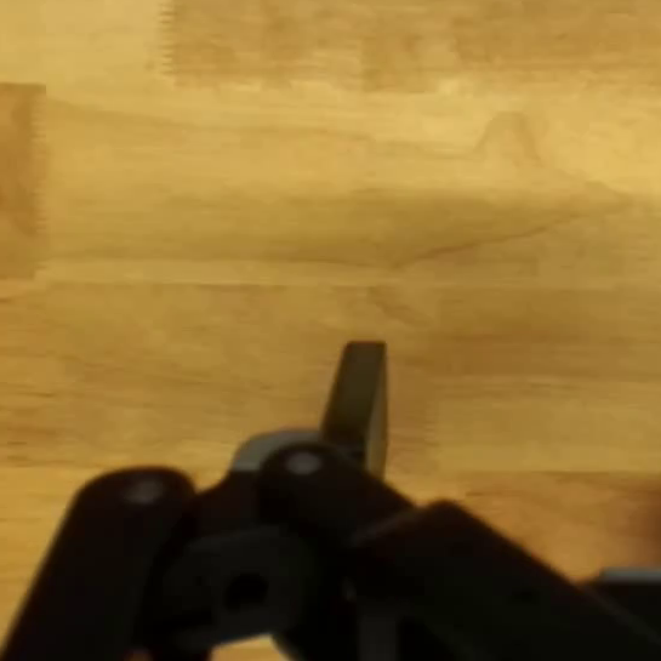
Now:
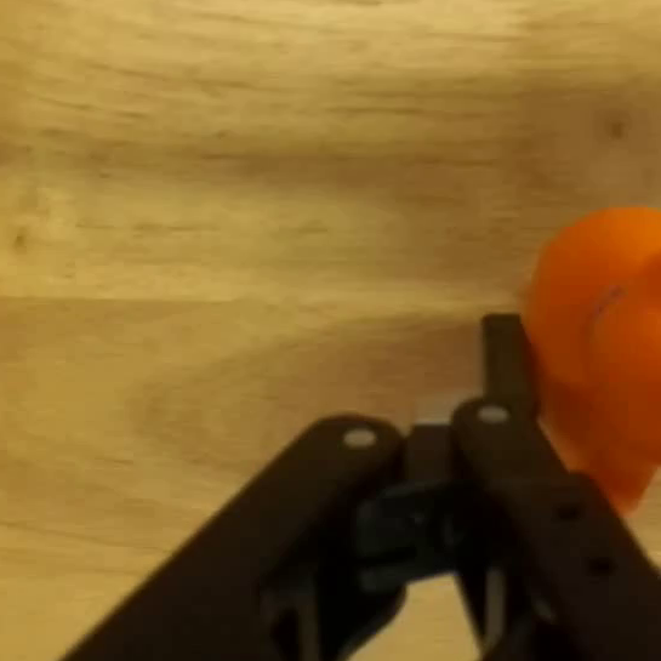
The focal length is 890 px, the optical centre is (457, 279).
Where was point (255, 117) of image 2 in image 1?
hidden
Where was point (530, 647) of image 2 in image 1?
on the gripper
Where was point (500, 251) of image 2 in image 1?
hidden
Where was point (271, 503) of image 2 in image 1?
on the gripper
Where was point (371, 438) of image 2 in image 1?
on the gripper
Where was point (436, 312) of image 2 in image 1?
hidden
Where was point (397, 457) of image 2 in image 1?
on the gripper
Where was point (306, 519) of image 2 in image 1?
on the gripper
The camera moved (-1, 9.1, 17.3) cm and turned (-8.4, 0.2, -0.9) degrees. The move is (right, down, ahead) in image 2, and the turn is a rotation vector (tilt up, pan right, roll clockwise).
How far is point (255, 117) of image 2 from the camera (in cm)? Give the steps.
Same point in image 1: hidden, so can't triangulate
Depth ≈ 20.1 cm
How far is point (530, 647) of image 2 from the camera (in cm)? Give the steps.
Same point in image 1: it moves with the camera, so can't triangulate
Depth ≈ 8.5 cm
